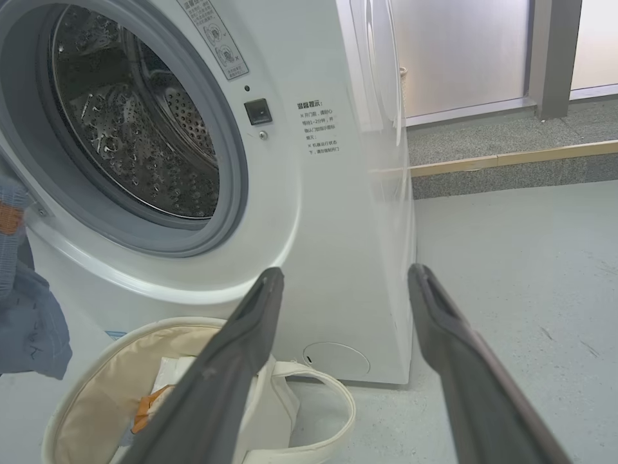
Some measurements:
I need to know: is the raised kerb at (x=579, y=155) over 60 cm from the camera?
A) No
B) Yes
B
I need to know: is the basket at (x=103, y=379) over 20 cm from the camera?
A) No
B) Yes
B
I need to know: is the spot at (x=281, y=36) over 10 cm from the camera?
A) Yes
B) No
A
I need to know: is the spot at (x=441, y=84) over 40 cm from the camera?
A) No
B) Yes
B
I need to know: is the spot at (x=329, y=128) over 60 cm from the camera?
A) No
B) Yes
A
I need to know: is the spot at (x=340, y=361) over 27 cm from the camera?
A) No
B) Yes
B
